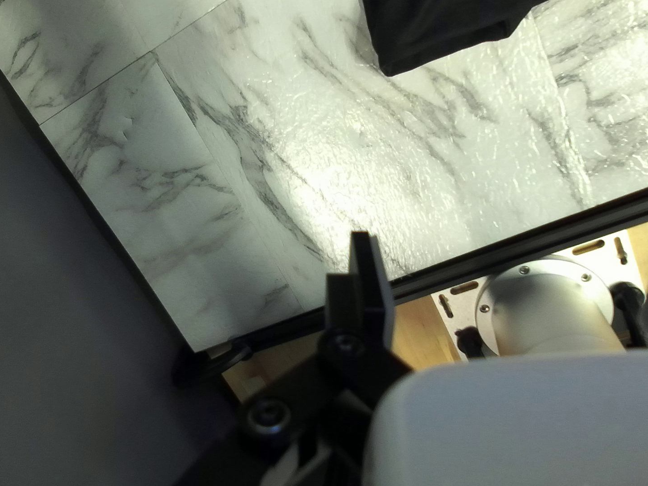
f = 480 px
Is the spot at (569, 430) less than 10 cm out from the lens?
yes

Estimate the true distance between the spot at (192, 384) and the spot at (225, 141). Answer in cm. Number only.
28.6

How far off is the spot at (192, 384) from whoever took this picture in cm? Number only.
56.6

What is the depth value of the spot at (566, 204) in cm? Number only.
45.0

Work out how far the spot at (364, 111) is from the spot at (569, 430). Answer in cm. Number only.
40.7

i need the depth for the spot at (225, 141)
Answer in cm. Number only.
48.1

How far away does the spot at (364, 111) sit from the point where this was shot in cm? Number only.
44.7

